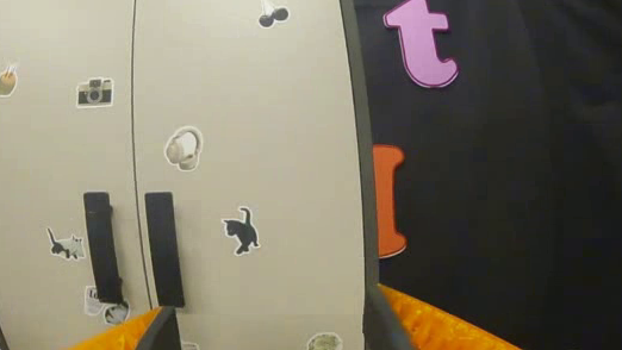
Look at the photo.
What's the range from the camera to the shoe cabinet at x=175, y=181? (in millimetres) 406 millimetres.
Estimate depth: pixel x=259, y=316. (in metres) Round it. 0.42 metres.
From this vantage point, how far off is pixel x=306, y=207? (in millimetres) 422 millimetres.
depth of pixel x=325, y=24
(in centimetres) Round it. 42 centimetres.
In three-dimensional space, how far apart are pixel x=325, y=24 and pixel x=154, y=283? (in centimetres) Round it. 40 centimetres.
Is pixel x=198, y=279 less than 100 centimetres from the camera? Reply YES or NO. YES.
